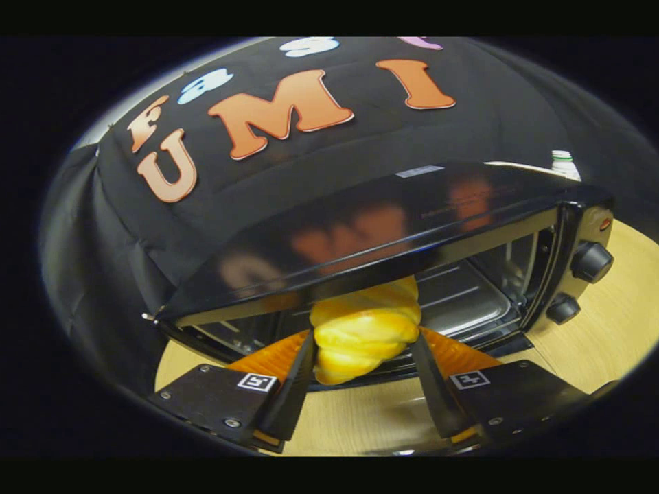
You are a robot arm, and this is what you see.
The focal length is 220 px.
1. The metal tray at [468, 302] and the lowered door at [468, 336]: distance? Use meters.
Around 0.037 meters.
2. What's farther from the viewpoint: the metal tray at [468, 302] or the bread at [365, 329]?
That would be the metal tray.
3. what's the real distance the surface at [392, 381] to the bread at [365, 329]
Use meters.
Roughly 0.133 meters in a straight line.
4. Say the depth of the surface at [480, 136]. Use meters.
0.544 meters from the camera.
5. distance from camera to the lowered door at [468, 336]? Use meters.
Maybe 0.152 meters.
6. the depth at the surface at [321, 372]? Use meters.
About 0.125 meters from the camera.
7. What is the depth value of the surface at [526, 137]? Use meters.
It's about 0.480 meters away.
8. Could you check which is nearer to the camera, the surface at [500, 116] or the surface at [456, 386]?
The surface at [456, 386] is nearer the lens.
